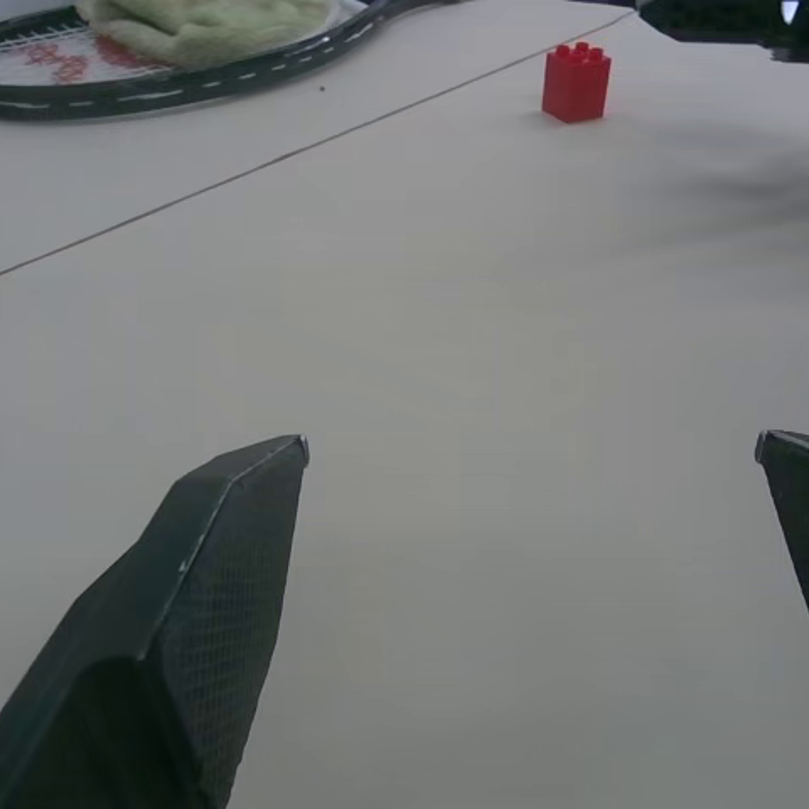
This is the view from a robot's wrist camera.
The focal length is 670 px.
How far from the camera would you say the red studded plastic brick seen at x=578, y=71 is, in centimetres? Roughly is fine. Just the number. 37
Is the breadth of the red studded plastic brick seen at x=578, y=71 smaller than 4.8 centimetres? Yes
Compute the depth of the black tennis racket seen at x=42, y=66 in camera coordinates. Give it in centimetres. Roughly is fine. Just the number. 46
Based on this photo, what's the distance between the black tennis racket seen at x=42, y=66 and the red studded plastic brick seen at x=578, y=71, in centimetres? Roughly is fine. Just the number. 37
